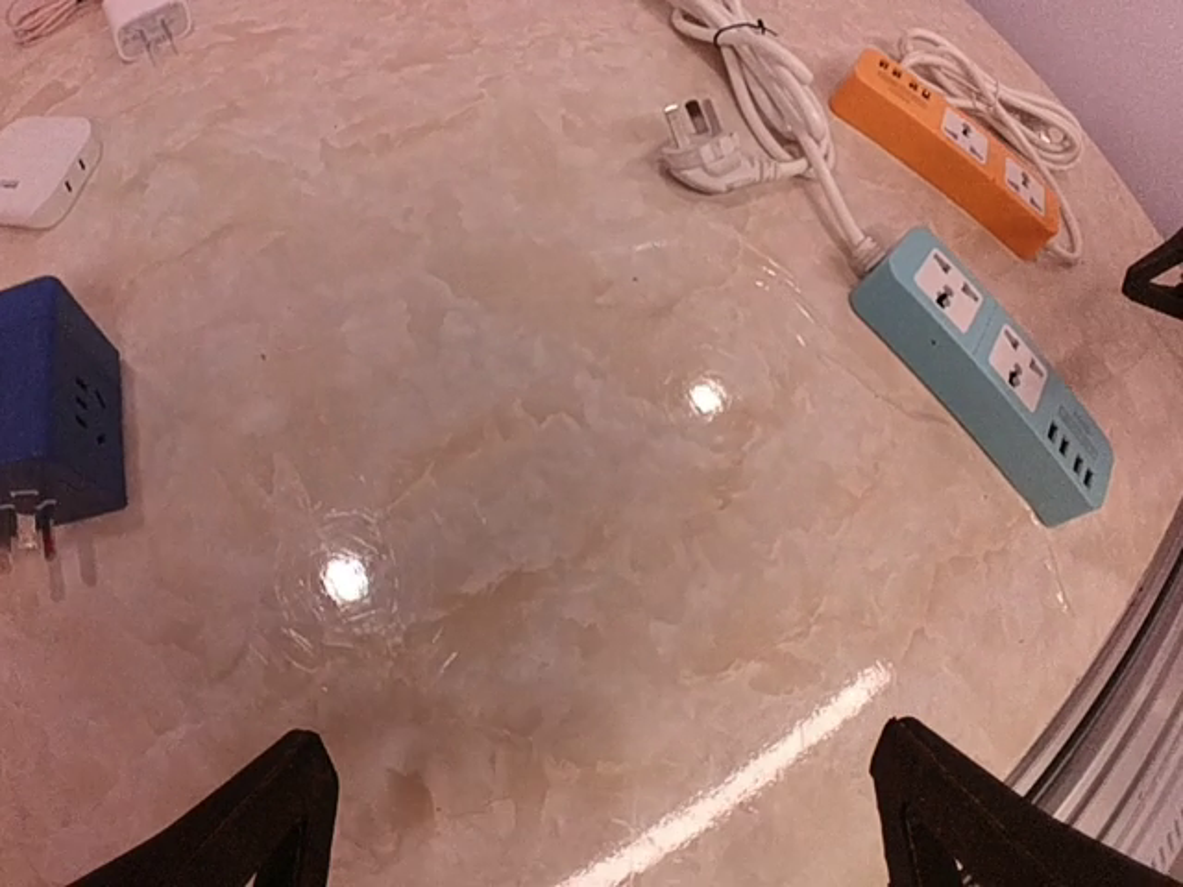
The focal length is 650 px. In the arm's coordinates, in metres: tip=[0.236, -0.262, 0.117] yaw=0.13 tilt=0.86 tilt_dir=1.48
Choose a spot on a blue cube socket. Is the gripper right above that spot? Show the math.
Blue cube socket: at (60, 364)
Going straight down, the gripper lands at: (518, 729)
Error right in the picture ≈ -0.144 m
Error up in the picture ≈ 0.088 m
Picture right, in the arm's axes = (cos(yaw), sin(yaw)) = (cos(0.13), sin(0.13)) = (0.992, 0.130)
Picture up, in the arm's axes = (-sin(yaw), cos(yaw)) = (-0.130, 0.992)
Move = error right × picture right + error up × picture up = -0.144 × (0.992, 0.130) + 0.088 × (-0.130, 0.992) = (-0.154, 0.069) m
New position = tip + move = (0.236, -0.262) + (-0.154, 0.069) = (0.082, -0.193) m
Distance to move = √((-0.154)² + 0.069²) = 0.169 m
Lined up (within 0.02 m)? 0.169 ≥ 0.02, so no
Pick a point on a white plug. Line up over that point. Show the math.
White plug: at (145, 26)
Going straight down, the gripper lands at: (518, 729)
Error right in the picture ≈ -0.210 m
Error up in the picture ≈ 0.298 m
Picture right, in the arm's axes = (cos(yaw), sin(yaw)) = (cos(0.13), sin(0.13)) = (0.992, 0.130)
Picture up, in the arm's axes = (-sin(yaw), cos(yaw)) = (-0.130, 0.992)
Move = error right × picture right + error up × picture up = -0.210 × (0.992, 0.130) + 0.298 × (-0.130, 0.992) = (-0.247, 0.268) m
New position = tip + move = (0.236, -0.262) + (-0.247, 0.268) = (-0.011, 0.006) m
Distance to move = √((-0.247)² + 0.268²) = 0.364 m
Lined up to begin with (within 0.02 m)? 0.364 ≥ 0.02, so no
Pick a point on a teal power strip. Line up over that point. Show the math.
Teal power strip: at (921, 303)
Going straight down, the gripper lands at: (518, 729)
Error right in the picture ≈ 0.162 m
Error up in the picture ≈ 0.156 m
Picture right, in the arm's axes = (cos(yaw), sin(yaw)) = (cos(0.13), sin(0.13)) = (0.992, 0.130)
Picture up, in the arm's axes = (-sin(yaw), cos(yaw)) = (-0.130, 0.992)
Move = error right × picture right + error up × picture up = 0.162 × (0.992, 0.130) + 0.156 × (-0.130, 0.992) = (0.140, 0.176) m
New position = tip + move = (0.236, -0.262) + (0.140, 0.176) = (0.376, -0.086) m
Distance to move = √(0.140² + 0.176²) = 0.225 m
Lined up to begin with (within 0.02 m)? 0.225 ≥ 0.02, so no
